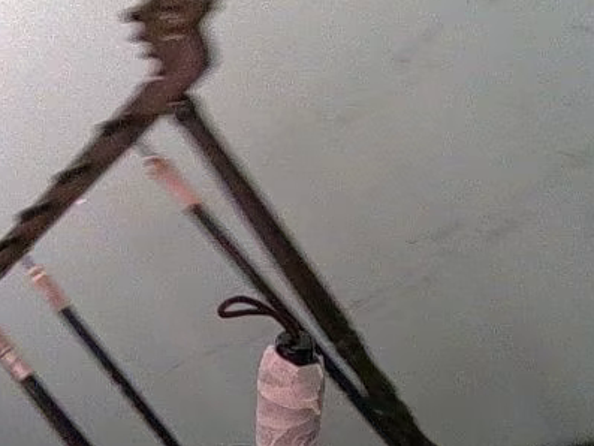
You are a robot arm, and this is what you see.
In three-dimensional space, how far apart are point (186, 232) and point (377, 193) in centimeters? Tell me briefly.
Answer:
It's about 16.8 cm.
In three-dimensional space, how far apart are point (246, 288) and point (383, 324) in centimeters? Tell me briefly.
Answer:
It's about 11.6 cm.
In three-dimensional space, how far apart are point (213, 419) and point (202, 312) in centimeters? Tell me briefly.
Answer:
It's about 13.4 cm.
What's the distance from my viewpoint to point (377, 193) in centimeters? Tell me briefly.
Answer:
The depth is 40.1 cm.
